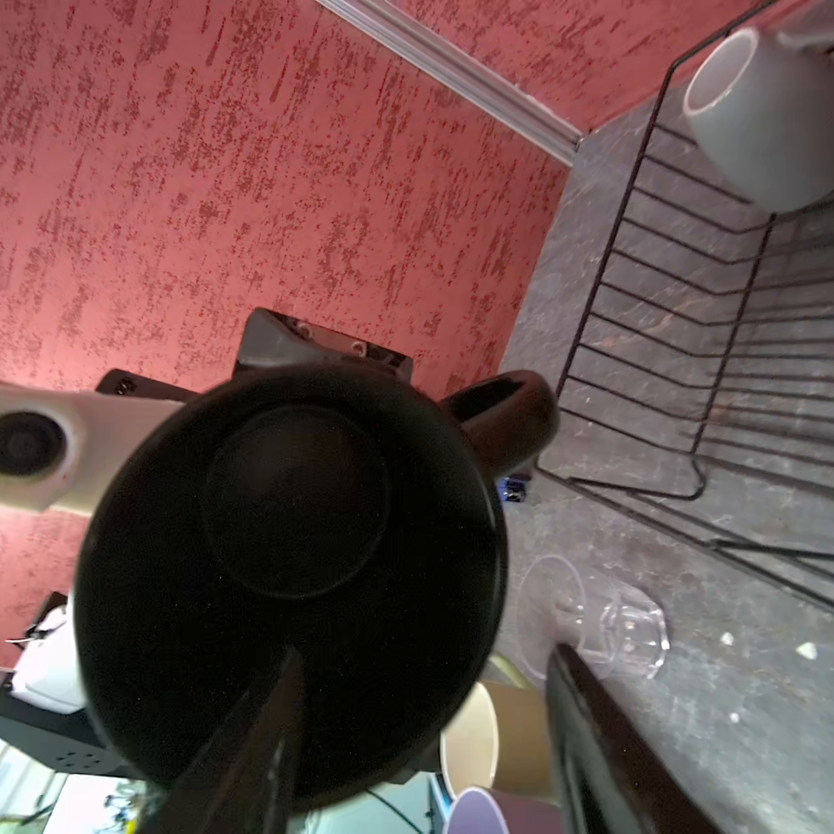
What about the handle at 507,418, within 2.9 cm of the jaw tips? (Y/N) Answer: N
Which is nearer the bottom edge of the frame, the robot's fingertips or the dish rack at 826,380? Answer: the robot's fingertips
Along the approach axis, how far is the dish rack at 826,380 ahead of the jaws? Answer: 22.1 cm
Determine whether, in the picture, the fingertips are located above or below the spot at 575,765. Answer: above
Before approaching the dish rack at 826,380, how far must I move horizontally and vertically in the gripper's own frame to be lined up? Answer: right: 27.7 cm, down: 3.9 cm
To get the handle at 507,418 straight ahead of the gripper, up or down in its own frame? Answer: up
